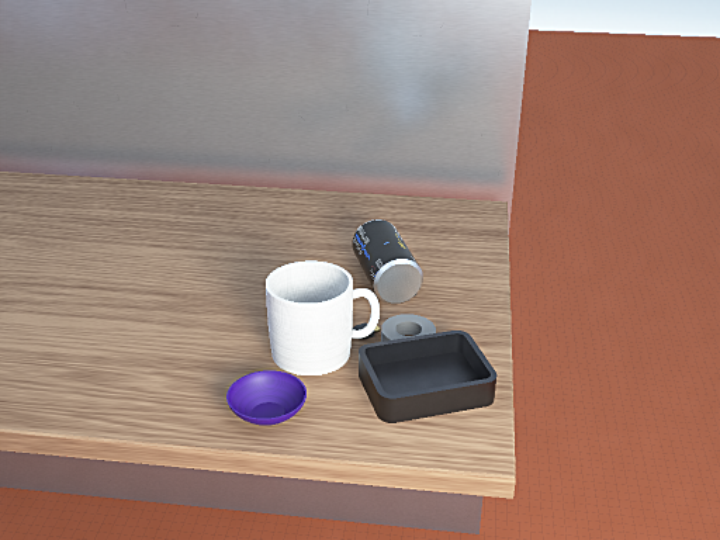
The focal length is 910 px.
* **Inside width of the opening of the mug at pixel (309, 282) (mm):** 90
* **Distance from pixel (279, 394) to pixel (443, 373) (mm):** 188
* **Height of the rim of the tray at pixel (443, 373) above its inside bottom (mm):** 26
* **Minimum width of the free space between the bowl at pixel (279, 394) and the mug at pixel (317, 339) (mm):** 33
